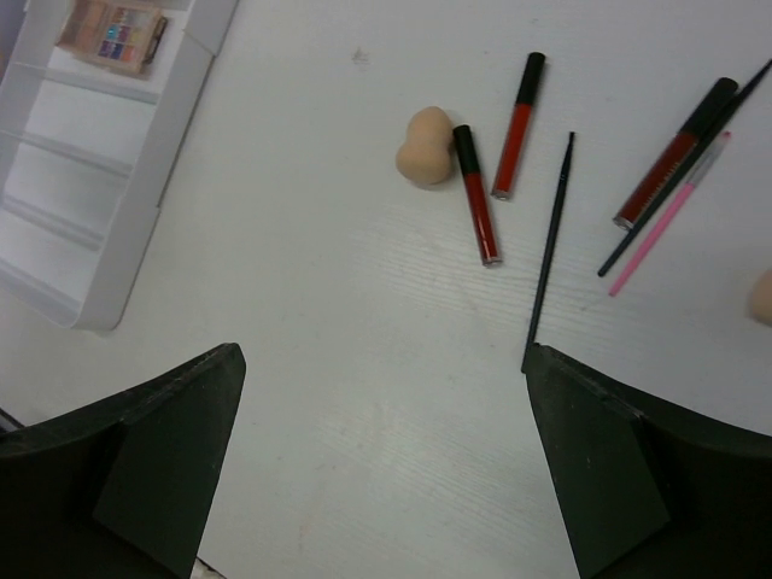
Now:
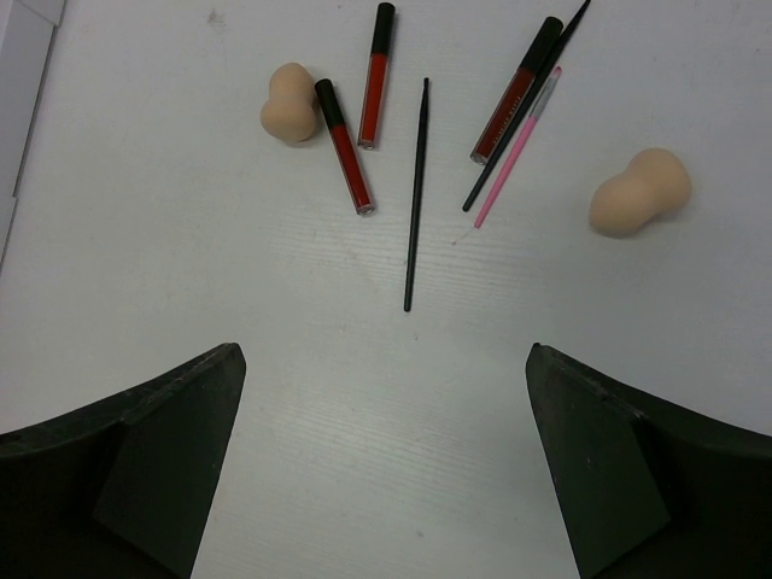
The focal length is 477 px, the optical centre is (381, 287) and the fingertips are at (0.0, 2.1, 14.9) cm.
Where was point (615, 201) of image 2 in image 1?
out of view
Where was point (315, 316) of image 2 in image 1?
[426, 362]
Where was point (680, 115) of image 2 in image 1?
out of view
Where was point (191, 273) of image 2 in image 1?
[307, 300]
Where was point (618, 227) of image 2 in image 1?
out of view
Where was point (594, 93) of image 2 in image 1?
[768, 164]
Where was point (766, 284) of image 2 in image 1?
out of view
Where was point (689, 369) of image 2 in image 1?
out of view
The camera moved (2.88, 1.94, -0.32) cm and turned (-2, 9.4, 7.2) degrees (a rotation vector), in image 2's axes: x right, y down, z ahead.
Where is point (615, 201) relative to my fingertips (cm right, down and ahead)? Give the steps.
In image 1: out of view, so can't triangulate
Depth by eye ≈ 27.2 cm
Right of the camera ≈ 13.5 cm
Down from the camera ≈ -5.0 cm
Offset = (right, down, depth) − fingertips = (13.5, -5.0, 27.2) − (0.0, 2.1, 14.9) = (13.5, -7.1, 12.3) cm
Would the fingertips close on that exact spot? no
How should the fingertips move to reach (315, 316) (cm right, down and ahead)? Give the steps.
In image 1: (426, 362)
Lens distortion: small
Without the rotation = (426, 362) rotated by (2, -9.4, -7.2) degrees = (356, 344)
Parallax in x = 356 − 315 = 41 px
Pixels from centre = 356 − 381 = -25 px
Depth = (focal length × move right − pixels from centre × move ahead) ÷ parallax = (477 × 2.88 − (-25) × (-0.32)) ÷ 41 = (1373.76 − 8) ÷ 41 = 1365.76 ÷ 41 = 33.3 cm
Right of the camera = (x − centre x) × depth ÷ focal length = (315 − 381) × 33.3 ÷ 477 = -4.6 cm
Down from the camera = (y − centre y) × depth ÷ focal length = (316 − 287) × 33.3 ÷ 477 = 2.0 cm
Offset = (right, down, depth) − fingertips = (-4.6, 2.0, 33.3) − (0.0, 2.1, 14.9) = (-4.6, -0.1, 18.4) cm
Would the fingertips close on that exact spot? no
